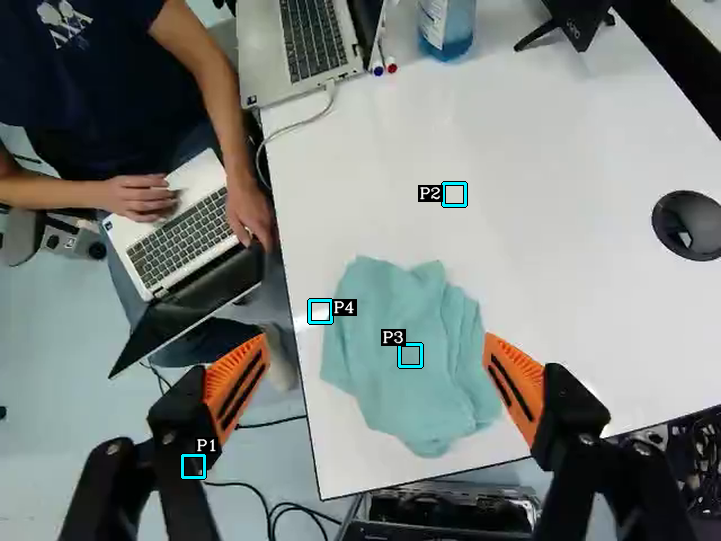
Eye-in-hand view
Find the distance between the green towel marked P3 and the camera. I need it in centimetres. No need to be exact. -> 27 cm
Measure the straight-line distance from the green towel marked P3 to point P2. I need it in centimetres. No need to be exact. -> 22 cm
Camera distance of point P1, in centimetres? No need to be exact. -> 9 cm
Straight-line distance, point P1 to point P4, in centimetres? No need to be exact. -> 26 cm
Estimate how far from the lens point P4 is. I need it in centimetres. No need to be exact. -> 35 cm
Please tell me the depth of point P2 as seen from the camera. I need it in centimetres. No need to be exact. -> 36 cm
